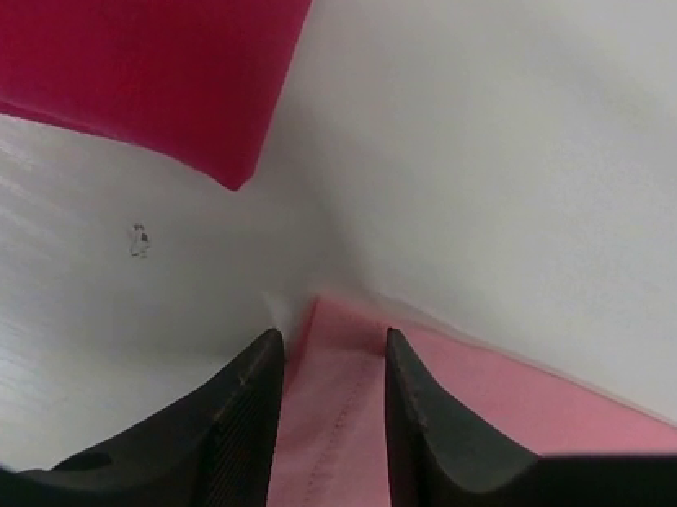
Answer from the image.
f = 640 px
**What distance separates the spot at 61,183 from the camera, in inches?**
approx. 5.1 in

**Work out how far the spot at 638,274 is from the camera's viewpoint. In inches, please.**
approx. 7.0 in

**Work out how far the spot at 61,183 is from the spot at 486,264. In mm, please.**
approx. 100 mm

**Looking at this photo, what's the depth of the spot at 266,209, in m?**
approx. 0.142 m

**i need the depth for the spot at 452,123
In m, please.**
approx. 0.149 m

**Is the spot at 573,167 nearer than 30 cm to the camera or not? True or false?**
true

